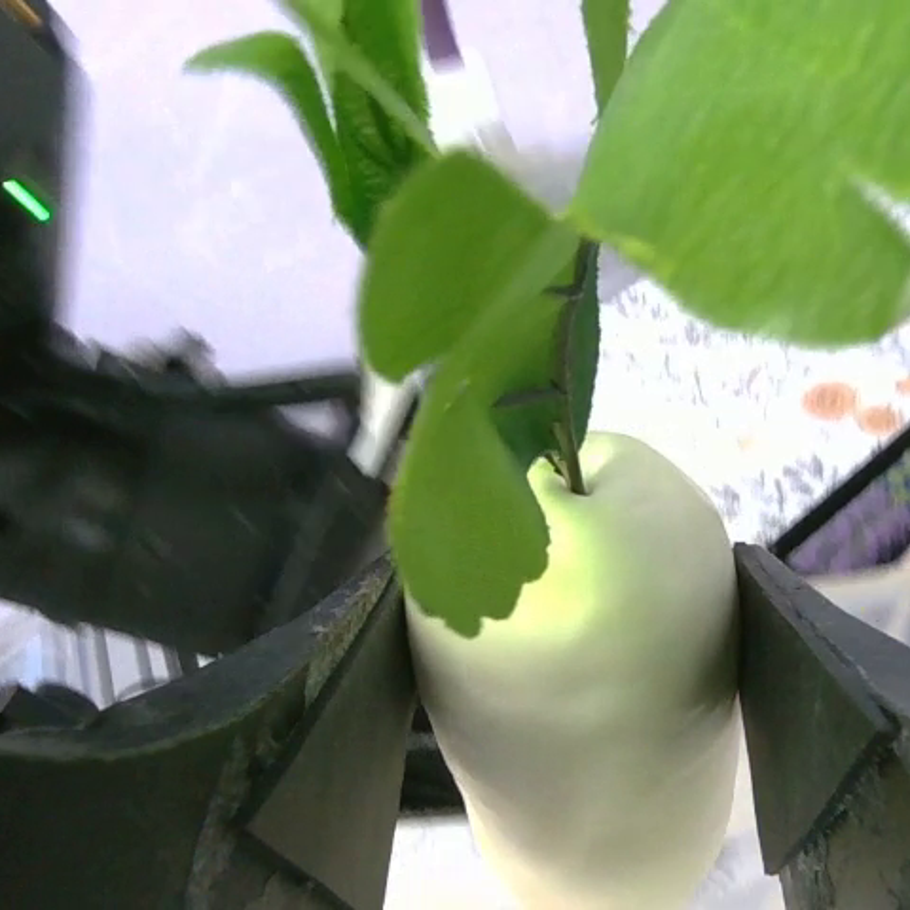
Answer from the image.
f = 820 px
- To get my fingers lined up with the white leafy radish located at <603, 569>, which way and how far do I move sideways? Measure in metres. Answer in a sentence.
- Compared with the fingertips, the white leafy radish located at <603, 569> sits off to the side by 0.004 m right.
